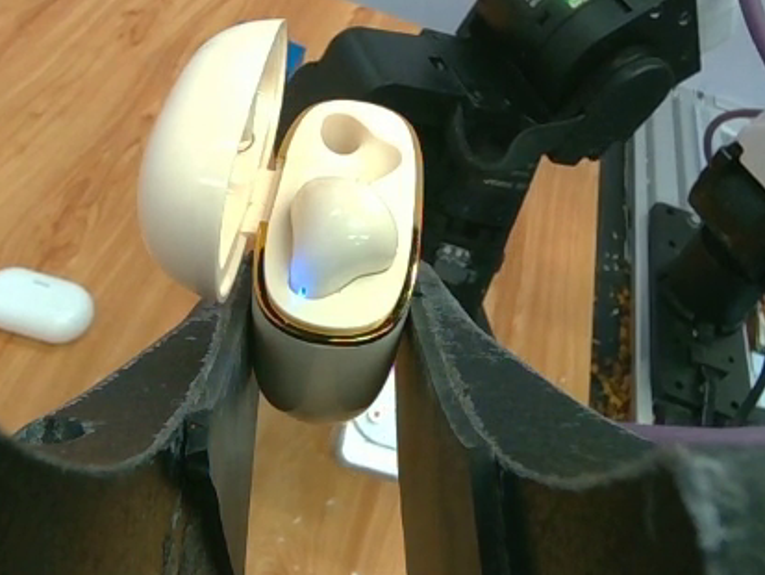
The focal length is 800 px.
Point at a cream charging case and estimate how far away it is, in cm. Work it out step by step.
Position in the image: (223, 180)
Edges: (159, 117), (404, 315)
Span in the image = sqrt((404 - 159)**2 + (315 - 117)**2) = 315 px
True span ~ 4.2 cm
Depth = focal length * true span / span in the image = 800 * 4.2 / 315 = 10.7 cm
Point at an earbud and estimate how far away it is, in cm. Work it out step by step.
Position in the image: (343, 221)
Edges: (343, 178), (343, 286)
Span in the image = 286 - 178 = 108 px
True span ~ 1.5 cm
Depth = focal length * true span / span in the image = 800 * 1.5 / 108 = 11.1 cm
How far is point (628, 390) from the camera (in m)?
0.561
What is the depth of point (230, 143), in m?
0.101
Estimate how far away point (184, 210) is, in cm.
9.8
